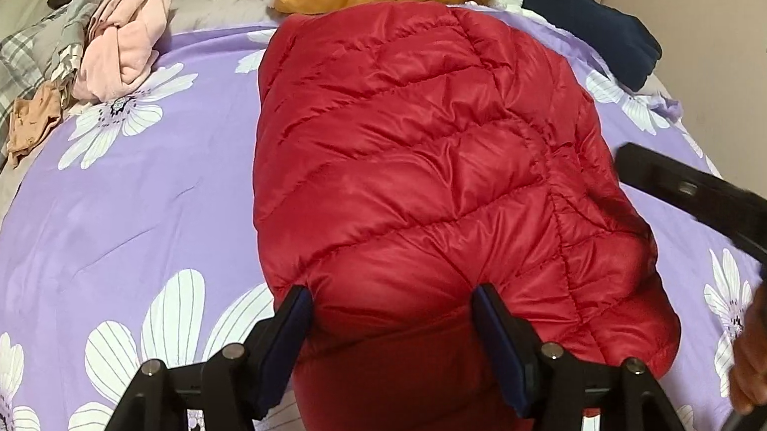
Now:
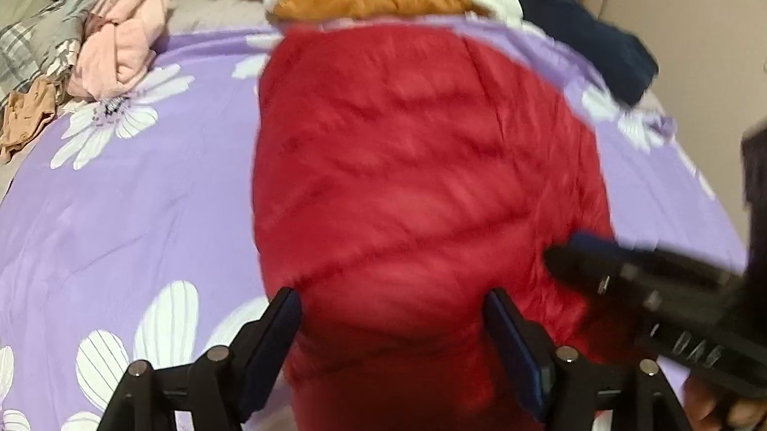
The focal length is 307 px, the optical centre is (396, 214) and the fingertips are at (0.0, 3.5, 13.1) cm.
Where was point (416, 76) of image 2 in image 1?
[408, 55]
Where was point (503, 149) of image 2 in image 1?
[501, 119]
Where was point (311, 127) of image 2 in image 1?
[307, 112]
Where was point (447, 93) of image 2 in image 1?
[441, 69]
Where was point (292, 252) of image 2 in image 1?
[290, 235]
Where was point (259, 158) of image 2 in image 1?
[260, 147]
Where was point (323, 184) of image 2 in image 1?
[319, 167]
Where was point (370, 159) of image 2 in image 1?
[364, 141]
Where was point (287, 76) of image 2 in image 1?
[284, 64]
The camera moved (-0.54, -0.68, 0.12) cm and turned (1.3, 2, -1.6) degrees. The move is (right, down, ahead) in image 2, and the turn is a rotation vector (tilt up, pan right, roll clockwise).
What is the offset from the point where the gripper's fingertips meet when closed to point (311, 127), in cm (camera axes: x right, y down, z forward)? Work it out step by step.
Match in image 1: (307, 112)
Lens distortion: too large to triangulate
Depth ≈ 12.8 cm
Right of the camera ≈ -3.8 cm
Down from the camera ≈ -3.9 cm
Offset = (right, down, depth) − fingertips = (-3.8, -3.9, 12.8) − (0.0, 3.5, 13.1) = (-3.8, -7.4, -0.3) cm
Between the fingers? no
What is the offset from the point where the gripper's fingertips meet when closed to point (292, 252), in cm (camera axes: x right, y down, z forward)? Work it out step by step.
Match in image 1: (290, 235)
Lens distortion: small
Corrected for the turn = (290, 235) rotated by (-1.3, -2, 1.6) degrees = (277, 239)
Shift in x = 277 − 292 = -15 px
Pixels from centre = 277 − 396 = -119 px
Depth = (focal length × move right − pixels from centre × move ahead) ÷ shift = (307 × (-0.54) − (-119) × 0.12) ÷ (-15) = (-165.78 − (-14.28)) ÷ (-15) = -151.5 ÷ (-15) = 10.1 cm
Right of the camera ≈ -3.6 cm
Down from the camera ≈ 1.3 cm
Offset = (right, down, depth) − fingertips = (-3.6, 1.3, 10.1) − (0.0, 3.5, 13.1) = (-3.6, -2.2, -3.0) cm
Between the fingers? no
